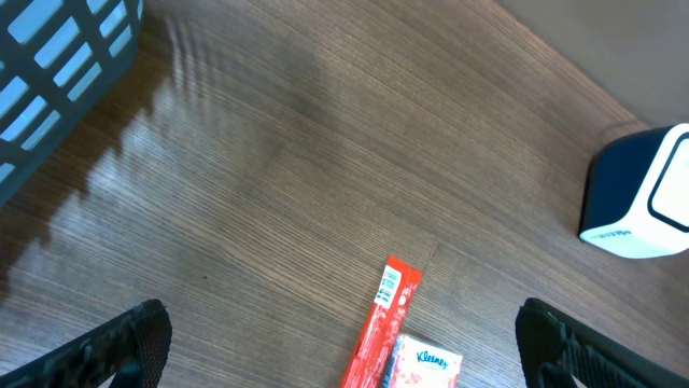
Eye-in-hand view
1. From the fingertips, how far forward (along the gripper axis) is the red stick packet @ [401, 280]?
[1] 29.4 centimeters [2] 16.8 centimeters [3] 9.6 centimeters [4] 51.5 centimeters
2
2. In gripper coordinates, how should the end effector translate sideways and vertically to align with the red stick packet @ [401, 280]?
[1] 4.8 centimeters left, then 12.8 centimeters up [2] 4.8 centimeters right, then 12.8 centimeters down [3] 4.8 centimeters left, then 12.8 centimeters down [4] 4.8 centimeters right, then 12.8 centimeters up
2
